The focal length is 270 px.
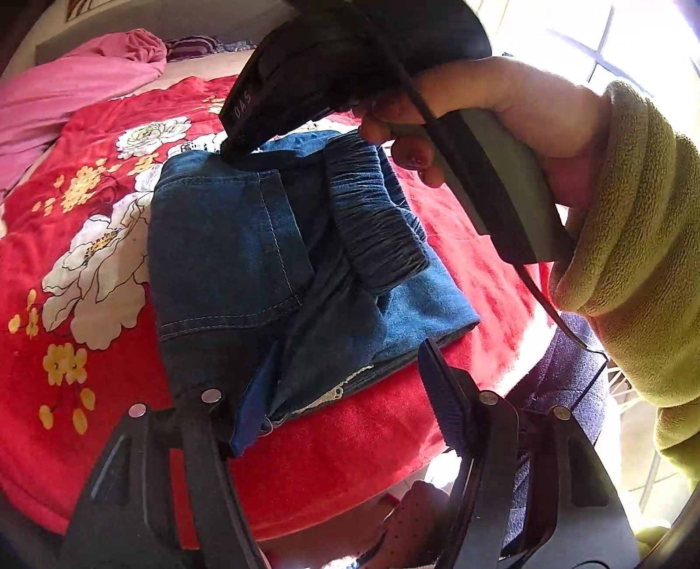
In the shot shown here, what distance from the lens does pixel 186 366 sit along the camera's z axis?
0.349ft

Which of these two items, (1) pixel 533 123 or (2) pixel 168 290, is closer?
(1) pixel 533 123

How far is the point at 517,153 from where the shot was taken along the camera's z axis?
79mm

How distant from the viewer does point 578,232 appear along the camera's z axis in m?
0.085

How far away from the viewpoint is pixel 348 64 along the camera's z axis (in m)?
0.067

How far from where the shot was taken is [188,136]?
9.92 inches

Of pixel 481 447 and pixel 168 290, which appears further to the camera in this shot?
pixel 168 290

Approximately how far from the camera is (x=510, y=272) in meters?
0.225

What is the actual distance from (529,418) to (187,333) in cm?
14.3

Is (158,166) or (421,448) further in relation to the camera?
(158,166)

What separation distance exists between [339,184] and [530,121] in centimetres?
10.2

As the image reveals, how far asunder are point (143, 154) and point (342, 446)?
1.136ft

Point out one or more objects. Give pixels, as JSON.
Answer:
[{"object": "red floral blanket", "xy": [65, 284]}, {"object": "pink sheet", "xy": [65, 83]}]

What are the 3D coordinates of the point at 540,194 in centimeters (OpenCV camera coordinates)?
(7.7, -3.4, 8.5)

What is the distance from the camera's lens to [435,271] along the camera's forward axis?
0.180 m

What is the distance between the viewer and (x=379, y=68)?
66 millimetres

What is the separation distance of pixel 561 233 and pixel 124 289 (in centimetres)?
24.1

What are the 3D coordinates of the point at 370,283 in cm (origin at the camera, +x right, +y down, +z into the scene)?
(1.0, 0.2, 12.4)
